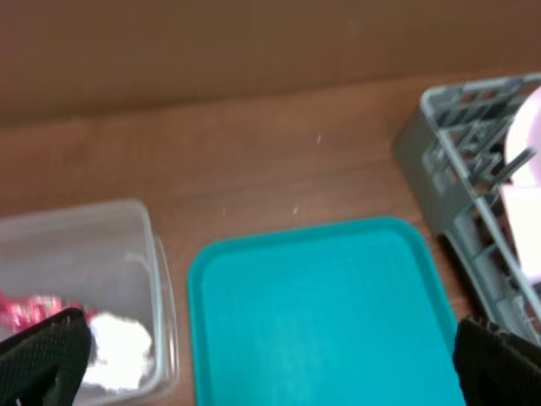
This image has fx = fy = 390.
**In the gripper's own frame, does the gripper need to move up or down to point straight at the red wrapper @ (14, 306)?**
down

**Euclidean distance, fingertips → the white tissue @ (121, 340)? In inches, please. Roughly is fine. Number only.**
14

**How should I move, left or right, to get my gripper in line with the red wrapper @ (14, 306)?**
left

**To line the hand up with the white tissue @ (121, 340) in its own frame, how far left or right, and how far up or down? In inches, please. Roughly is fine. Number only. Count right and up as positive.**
[-6, -9]

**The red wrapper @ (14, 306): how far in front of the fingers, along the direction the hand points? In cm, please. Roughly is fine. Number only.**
25

